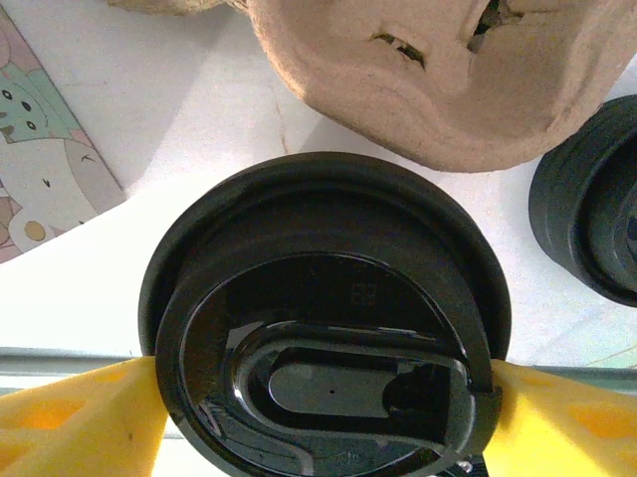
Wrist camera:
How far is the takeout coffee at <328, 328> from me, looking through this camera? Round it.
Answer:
Roughly 3 inches
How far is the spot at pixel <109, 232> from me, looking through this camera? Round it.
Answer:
Roughly 8 inches
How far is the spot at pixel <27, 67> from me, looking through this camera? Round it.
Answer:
Roughly 7 inches
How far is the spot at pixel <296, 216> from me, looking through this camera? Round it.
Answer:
Roughly 3 inches
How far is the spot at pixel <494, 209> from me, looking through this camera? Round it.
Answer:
Roughly 8 inches
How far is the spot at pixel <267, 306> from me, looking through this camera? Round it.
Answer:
Roughly 3 inches
